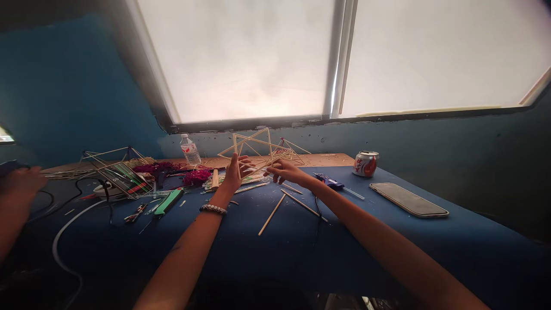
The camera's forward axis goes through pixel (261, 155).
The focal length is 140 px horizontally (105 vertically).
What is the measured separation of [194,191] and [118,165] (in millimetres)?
277

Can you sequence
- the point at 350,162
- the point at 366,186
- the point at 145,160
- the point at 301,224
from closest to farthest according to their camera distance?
the point at 301,224 < the point at 366,186 < the point at 350,162 < the point at 145,160

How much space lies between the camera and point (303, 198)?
0.40 meters

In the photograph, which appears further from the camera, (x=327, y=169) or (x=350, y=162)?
(x=350, y=162)

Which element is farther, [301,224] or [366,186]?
[366,186]

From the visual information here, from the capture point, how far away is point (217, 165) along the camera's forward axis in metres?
0.72

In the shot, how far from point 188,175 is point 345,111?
0.88 m

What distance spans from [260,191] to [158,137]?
879 mm

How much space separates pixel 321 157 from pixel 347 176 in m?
0.24

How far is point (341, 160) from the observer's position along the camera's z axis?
2.236 ft

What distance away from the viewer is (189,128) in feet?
2.81

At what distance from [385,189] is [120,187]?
2.671 ft

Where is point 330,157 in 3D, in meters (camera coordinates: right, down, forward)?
(0.375, 0.015, 0.743)

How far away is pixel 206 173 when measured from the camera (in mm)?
536

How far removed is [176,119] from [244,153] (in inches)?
19.52

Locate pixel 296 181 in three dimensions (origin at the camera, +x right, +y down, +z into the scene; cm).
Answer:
(8.6, 8.5, 33.4)

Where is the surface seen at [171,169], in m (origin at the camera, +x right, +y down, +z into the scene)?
(-0.441, 0.096, 0.667)

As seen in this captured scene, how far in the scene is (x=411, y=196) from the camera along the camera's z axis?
361 mm

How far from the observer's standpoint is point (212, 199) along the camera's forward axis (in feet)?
1.12

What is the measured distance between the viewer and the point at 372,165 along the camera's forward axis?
0.48 m

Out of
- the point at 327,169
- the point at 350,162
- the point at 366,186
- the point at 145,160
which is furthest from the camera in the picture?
the point at 145,160

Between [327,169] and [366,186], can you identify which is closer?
[366,186]

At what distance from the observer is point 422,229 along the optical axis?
0.27 m
